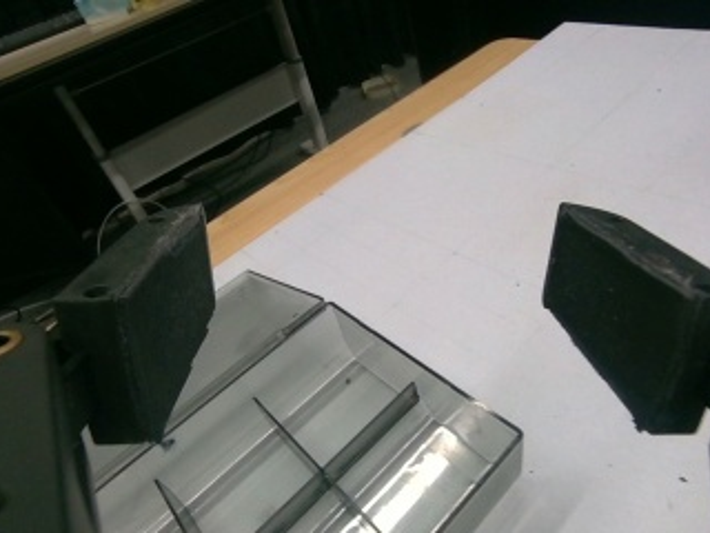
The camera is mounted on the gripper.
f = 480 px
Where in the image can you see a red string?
I don't see any red string in this image.
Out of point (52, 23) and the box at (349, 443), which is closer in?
Looking at point (52, 23) and the box at (349, 443), the camera sits closer to the box at (349, 443).
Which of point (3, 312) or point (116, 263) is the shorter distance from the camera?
In the depth comparison of point (3, 312) and point (116, 263), the closer one is point (116, 263).
